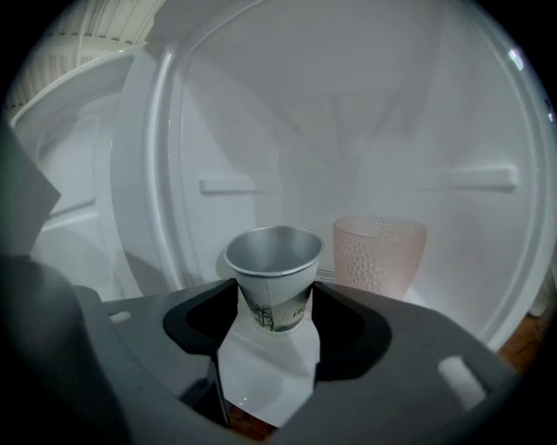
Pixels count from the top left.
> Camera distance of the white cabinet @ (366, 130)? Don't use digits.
fourteen centimetres
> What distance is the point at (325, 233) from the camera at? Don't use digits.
twenty centimetres
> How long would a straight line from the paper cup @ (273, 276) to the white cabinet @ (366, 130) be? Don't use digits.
twenty-one centimetres
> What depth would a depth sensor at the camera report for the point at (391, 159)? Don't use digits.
thirteen centimetres
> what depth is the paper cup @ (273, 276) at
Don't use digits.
six centimetres
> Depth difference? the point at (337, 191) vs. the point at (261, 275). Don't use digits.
twelve centimetres
